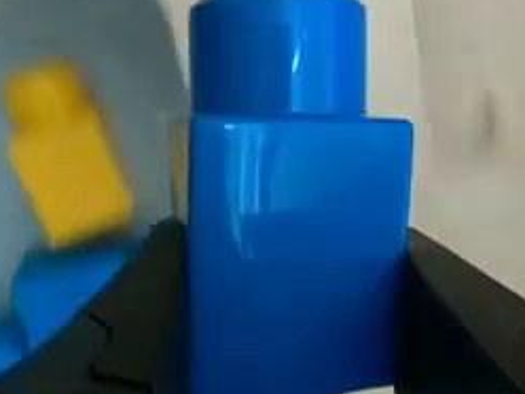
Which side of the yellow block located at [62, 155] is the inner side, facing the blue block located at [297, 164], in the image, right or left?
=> right
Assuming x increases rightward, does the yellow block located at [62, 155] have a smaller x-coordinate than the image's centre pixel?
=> yes
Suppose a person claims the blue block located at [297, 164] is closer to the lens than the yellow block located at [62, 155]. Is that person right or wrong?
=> right
